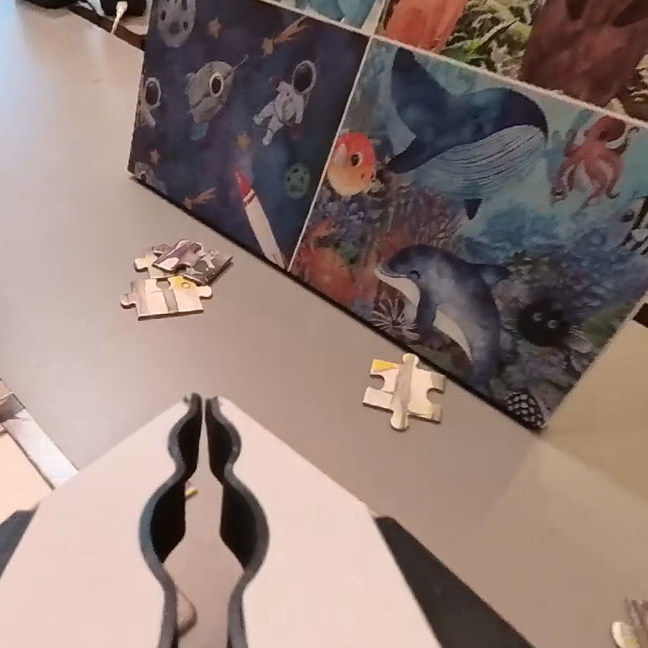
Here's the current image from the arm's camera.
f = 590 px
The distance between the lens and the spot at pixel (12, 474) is 8.1 inches.
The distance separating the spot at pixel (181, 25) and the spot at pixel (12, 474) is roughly 10.7 inches.
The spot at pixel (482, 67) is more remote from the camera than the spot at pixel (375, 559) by 7.5 inches.
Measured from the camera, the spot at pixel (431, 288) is 11.5 inches away.
